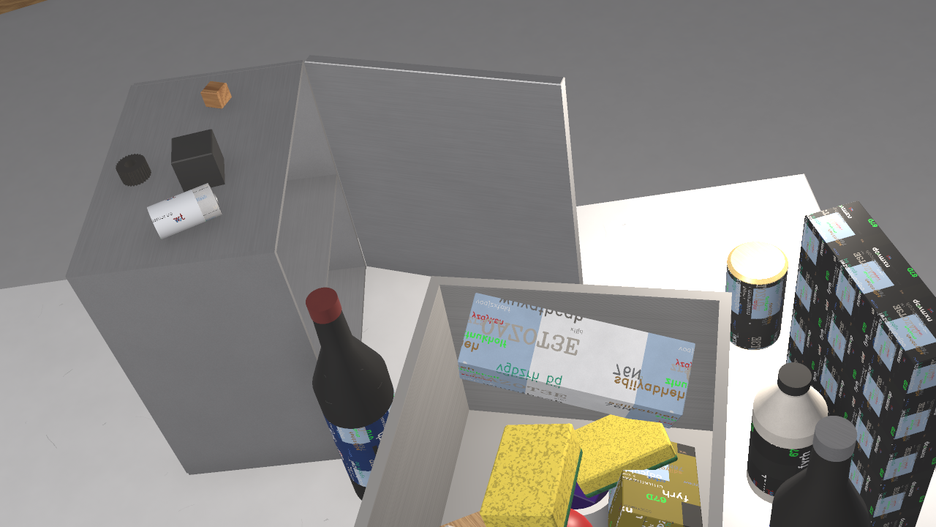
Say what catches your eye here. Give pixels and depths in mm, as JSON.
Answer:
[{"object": "gear", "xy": [133, 170], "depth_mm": 1022}, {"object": "can", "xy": [756, 293], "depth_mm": 1124}]

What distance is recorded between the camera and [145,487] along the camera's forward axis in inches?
46.71

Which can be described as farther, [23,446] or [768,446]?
[23,446]

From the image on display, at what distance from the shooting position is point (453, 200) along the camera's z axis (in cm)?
123.1

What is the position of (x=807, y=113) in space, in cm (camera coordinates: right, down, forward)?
(94.3, -41.7, 283.2)

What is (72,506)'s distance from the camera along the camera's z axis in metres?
1.182

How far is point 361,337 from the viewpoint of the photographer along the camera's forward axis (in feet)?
4.260

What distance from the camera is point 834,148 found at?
2717 millimetres

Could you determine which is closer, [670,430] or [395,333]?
[670,430]

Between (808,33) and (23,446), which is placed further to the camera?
(808,33)

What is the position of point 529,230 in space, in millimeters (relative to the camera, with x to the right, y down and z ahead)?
(74, -40, 1224)

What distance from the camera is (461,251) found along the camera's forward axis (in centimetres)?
129.5

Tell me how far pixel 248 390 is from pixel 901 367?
0.638 meters

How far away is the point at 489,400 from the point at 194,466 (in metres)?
0.349

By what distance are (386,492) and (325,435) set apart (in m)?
0.253

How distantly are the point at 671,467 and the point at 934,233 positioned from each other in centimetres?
176.1

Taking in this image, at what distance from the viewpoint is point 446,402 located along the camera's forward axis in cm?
109.0

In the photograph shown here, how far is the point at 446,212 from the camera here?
125.1 cm
